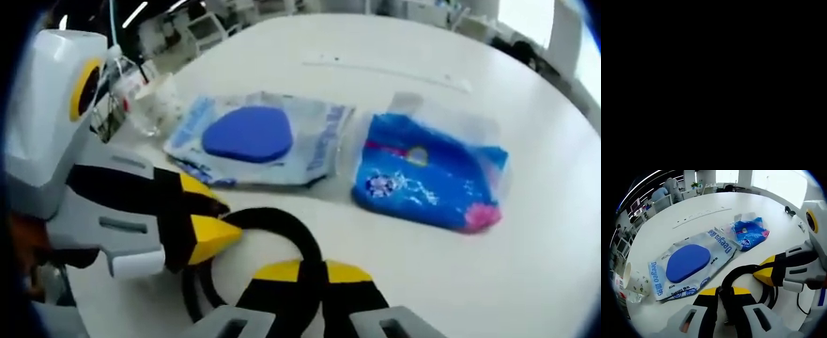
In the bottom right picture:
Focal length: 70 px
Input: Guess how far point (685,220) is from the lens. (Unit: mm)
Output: 264
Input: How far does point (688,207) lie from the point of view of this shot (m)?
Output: 0.362
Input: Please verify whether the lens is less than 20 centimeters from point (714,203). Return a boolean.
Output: false
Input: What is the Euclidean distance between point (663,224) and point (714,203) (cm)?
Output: 31.6
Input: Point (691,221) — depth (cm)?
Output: 25.2
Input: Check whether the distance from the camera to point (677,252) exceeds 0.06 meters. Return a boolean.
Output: true
